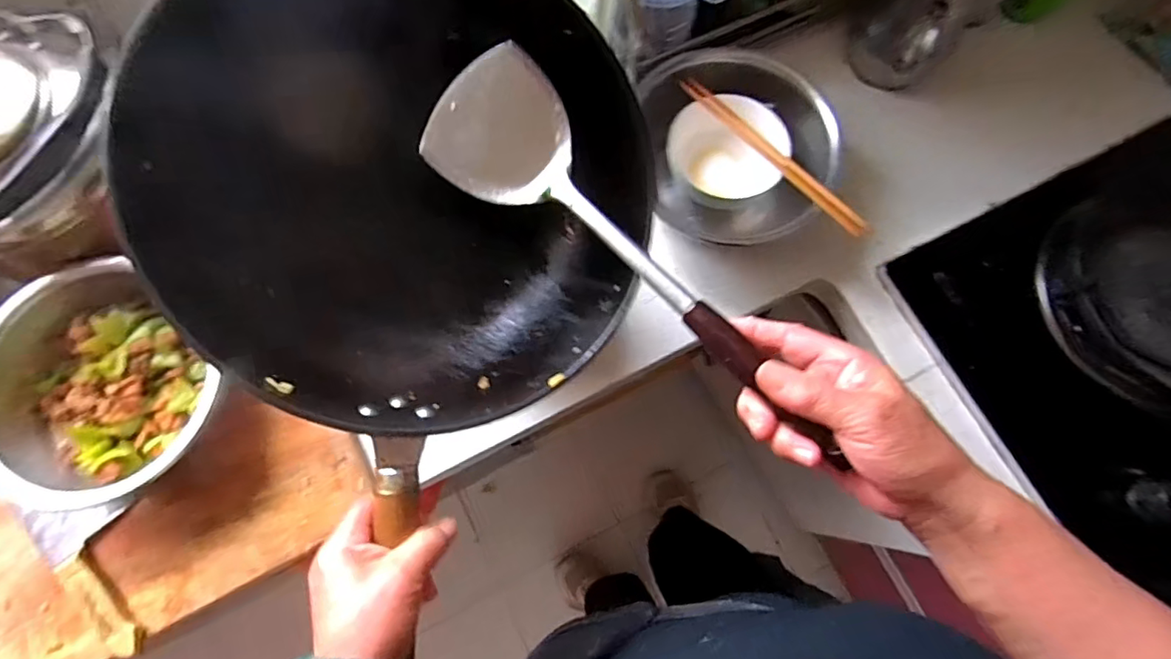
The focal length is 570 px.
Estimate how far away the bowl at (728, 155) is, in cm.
63.4
